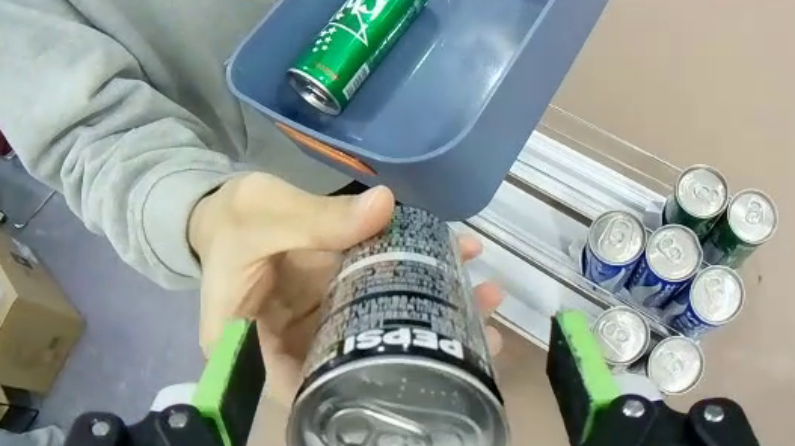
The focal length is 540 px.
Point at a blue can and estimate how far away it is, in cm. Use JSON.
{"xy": [673, 250], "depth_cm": 42.8}
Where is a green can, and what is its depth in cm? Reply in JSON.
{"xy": [371, 20], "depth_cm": 40.5}
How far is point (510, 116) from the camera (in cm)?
32.5
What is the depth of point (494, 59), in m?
0.426
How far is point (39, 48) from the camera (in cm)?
35.8
